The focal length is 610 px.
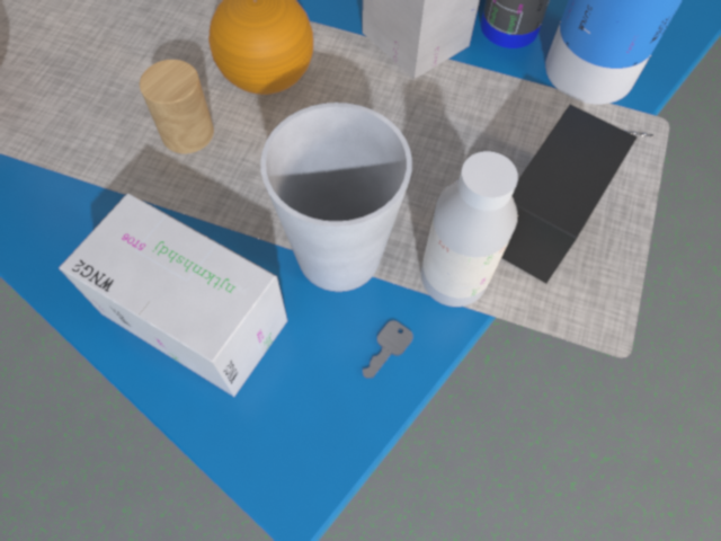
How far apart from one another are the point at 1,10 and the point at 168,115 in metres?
0.245

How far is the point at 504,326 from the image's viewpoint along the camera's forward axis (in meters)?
1.215

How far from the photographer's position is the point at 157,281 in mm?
357

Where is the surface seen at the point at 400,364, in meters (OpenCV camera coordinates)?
(0.027, 0.063, 0.411)

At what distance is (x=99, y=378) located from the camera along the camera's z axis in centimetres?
115.5

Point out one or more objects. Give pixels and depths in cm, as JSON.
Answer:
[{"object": "key", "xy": [389, 346], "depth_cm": 41.3}, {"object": "box", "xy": [179, 292], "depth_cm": 35.4}, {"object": "cylinder", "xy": [177, 105], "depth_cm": 43.7}]

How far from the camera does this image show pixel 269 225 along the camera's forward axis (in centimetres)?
45.7

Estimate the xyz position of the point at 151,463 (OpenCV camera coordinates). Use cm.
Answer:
(-36.9, 34.2, 108.7)

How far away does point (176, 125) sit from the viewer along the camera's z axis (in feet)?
1.490

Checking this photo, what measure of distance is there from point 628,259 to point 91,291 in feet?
1.198

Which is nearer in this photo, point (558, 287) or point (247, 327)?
point (247, 327)

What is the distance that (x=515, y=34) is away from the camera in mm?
528

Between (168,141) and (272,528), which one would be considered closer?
(272,528)

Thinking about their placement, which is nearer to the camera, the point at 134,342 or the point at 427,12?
the point at 134,342

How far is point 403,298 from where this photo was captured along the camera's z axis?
1.420 feet

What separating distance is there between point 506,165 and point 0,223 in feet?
1.202

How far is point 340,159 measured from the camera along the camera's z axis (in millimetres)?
403

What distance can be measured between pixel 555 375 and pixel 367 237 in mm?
923
